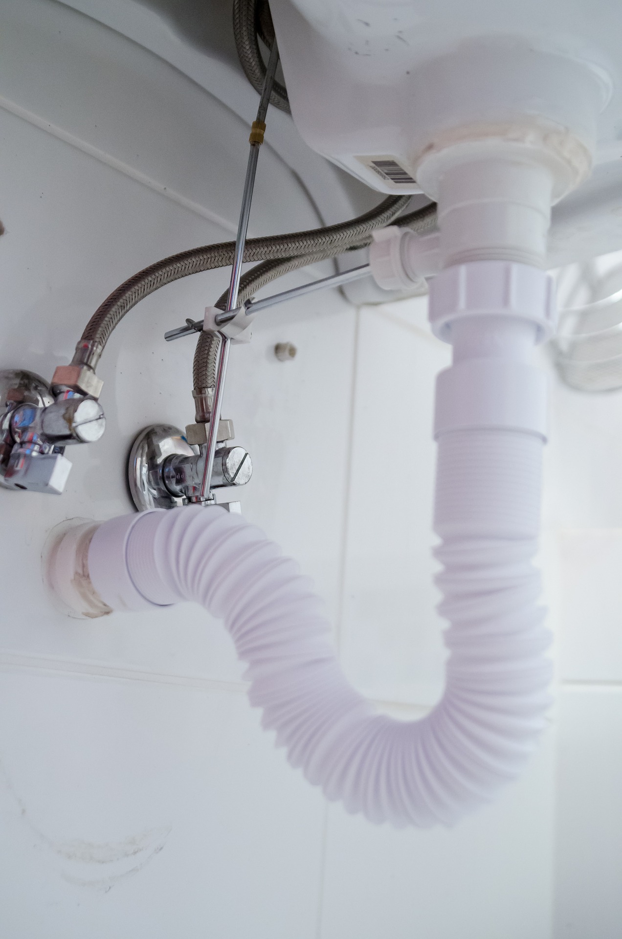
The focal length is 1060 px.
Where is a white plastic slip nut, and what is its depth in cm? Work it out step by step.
Position in the image: (492, 295)
Edge pixels: (430, 295), (554, 296)
Size in pixels = sqrt((554 - 430)^2 + (296 - 295)^2) = 124 px
Physical size: about 5.3 cm
Distance from the camera = focal length * physical size / size in pixels = 1060 * 5.3 / 124 = 45.3 cm
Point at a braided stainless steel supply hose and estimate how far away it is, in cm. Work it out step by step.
Position in the image: (224, 260)
Edge pixels: (77, 345), (407, 198)
Size in pixels = sqrt((407 - 77)^2 + (345 - 198)^2) = 361 px
Physical size: about 19.2 cm
Distance from the camera = focal length * physical size / size in pixels = 1060 * 19.2 / 361 = 56.4 cm
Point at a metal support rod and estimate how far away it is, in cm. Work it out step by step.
Position in the image: (237, 265)
Edge pixels: (203, 498), (275, 39)
Size in pixels = sqrt((275 - 203)^2 + (498 - 39)^2) = 465 px
Physical size: about 23.8 cm
Distance from the camera = focal length * physical size / size in pixels = 1060 * 23.8 / 465 = 54.3 cm
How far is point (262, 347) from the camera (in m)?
0.679
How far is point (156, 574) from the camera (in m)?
0.498
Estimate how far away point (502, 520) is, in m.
0.428
